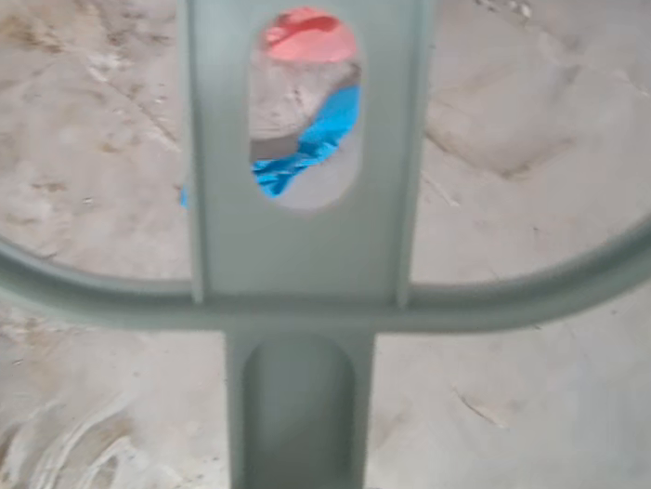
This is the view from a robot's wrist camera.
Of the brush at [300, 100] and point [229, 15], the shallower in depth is point [229, 15].
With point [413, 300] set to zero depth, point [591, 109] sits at 0.17 meters.
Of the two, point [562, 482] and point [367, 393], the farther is point [562, 482].
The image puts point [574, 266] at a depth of 0.08 meters.
